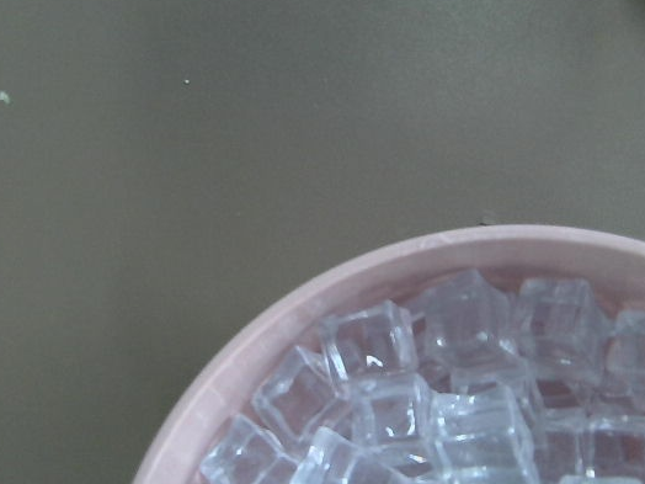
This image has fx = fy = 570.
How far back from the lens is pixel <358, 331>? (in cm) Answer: 17.1 centimeters
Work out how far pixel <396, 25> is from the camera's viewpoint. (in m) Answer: 0.247 meters
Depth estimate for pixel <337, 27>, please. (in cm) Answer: 24.9 centimeters
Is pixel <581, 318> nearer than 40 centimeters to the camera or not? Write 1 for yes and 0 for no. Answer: 1
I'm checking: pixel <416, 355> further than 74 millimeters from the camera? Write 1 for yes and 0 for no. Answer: 1
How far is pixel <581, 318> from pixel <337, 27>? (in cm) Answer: 15.9 centimeters
